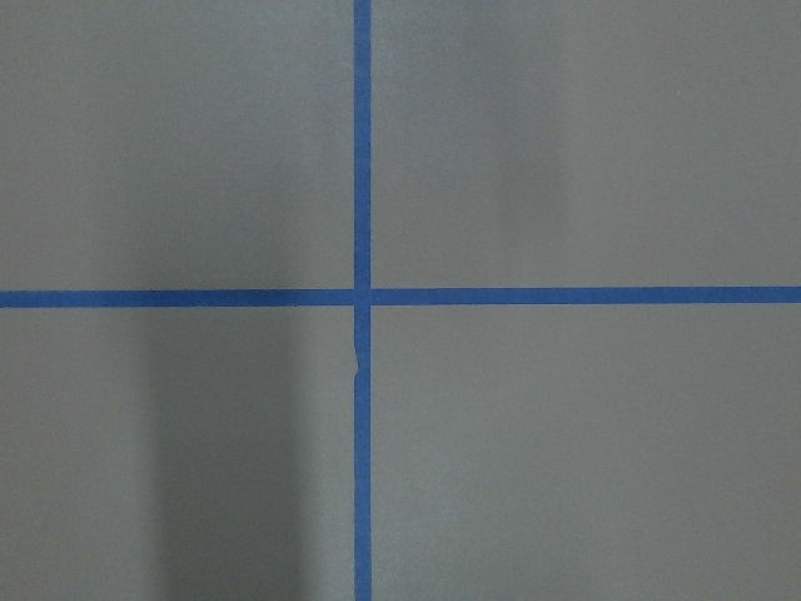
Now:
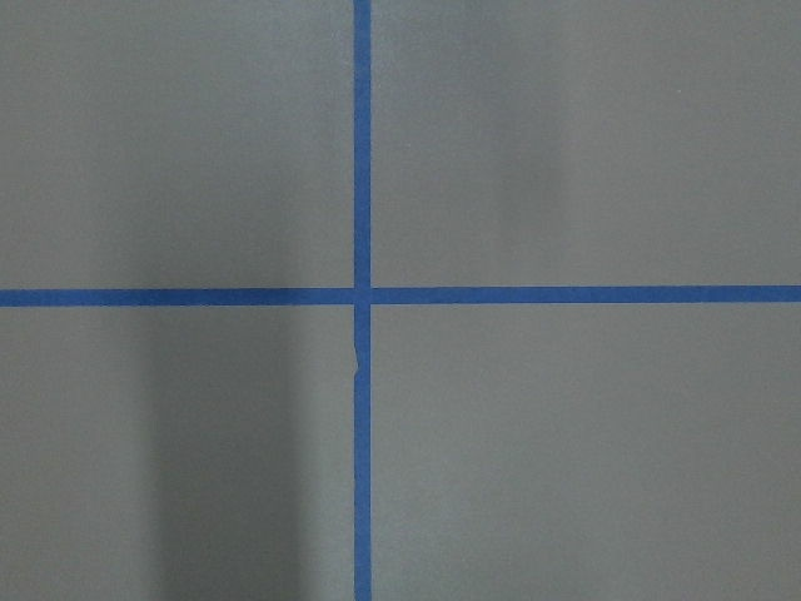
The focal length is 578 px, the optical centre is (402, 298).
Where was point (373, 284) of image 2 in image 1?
[373, 286]
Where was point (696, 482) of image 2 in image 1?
[696, 483]
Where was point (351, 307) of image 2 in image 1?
[351, 308]
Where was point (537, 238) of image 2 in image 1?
[537, 239]
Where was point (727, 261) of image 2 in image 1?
[727, 262]
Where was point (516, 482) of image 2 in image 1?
[516, 483]
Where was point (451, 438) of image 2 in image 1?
[451, 439]
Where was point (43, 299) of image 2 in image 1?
[44, 301]
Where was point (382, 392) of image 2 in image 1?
[382, 393]
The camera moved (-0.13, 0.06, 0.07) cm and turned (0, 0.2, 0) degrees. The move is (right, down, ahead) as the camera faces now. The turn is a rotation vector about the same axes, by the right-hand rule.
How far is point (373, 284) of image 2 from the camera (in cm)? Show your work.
Match in image 1: (373, 286)
Lens distortion: small
Corrected for the turn = (373, 286) rotated by (0, -0.2, 0) degrees = (371, 286)
Disparity in x = 371 - 373 = -2 px, too small to triangulate
Depth ≈ 34.1 cm
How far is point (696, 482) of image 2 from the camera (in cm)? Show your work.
Match in image 1: (696, 483)
Lens distortion: small
Corrected for the turn = (696, 483) rotated by (0, -0.2, 0) degrees = (693, 483)
Disparity in x = 693 - 696 = -3 px, too small to triangulate
Depth ≈ 34.8 cm
